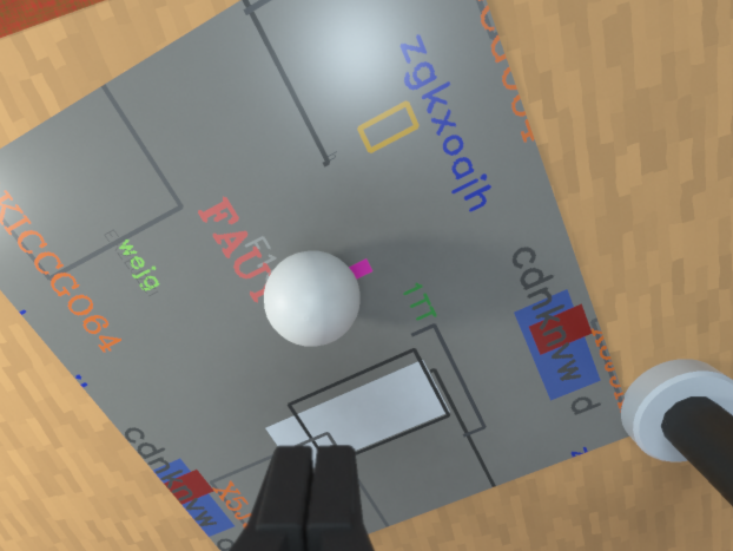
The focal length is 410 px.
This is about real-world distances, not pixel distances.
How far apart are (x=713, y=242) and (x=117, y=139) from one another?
44.2 cm

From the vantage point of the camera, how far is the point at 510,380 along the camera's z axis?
0.349 m

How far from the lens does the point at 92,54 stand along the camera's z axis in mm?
270

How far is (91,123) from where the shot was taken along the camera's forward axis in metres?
0.282

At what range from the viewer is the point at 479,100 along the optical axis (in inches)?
11.00

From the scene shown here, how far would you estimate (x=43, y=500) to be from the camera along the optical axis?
1.279 feet

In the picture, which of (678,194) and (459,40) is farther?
(678,194)

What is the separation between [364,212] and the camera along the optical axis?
303 millimetres

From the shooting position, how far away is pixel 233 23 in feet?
0.864

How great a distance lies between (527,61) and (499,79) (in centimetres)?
2.1

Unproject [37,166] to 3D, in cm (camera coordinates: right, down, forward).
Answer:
(-23.4, -7.7, 29.0)

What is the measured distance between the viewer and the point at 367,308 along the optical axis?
1.073 ft

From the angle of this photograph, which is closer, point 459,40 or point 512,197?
point 459,40

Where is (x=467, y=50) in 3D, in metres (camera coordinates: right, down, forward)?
(0.066, -0.146, 0.270)

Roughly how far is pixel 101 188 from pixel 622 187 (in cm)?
37.6

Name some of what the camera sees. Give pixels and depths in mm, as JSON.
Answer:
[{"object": "ball", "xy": [311, 299], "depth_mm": 255}]

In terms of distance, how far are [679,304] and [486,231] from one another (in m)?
0.171

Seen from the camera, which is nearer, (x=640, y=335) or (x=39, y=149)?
(x=39, y=149)
